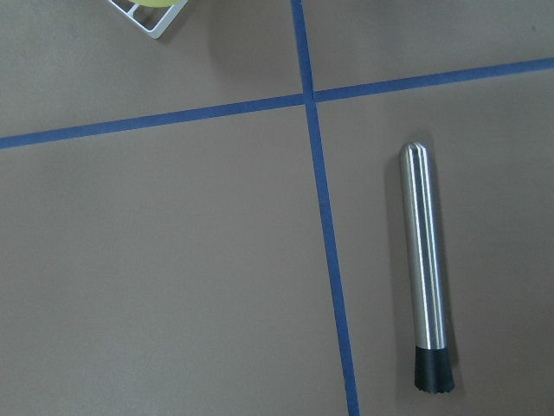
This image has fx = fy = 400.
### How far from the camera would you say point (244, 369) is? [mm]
361 mm.

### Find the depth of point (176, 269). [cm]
36.1 cm.

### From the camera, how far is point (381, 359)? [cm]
35.8 cm.

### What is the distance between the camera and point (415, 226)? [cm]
34.1 cm.

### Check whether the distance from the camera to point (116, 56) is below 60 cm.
Yes.

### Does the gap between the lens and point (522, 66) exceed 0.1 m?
Yes.

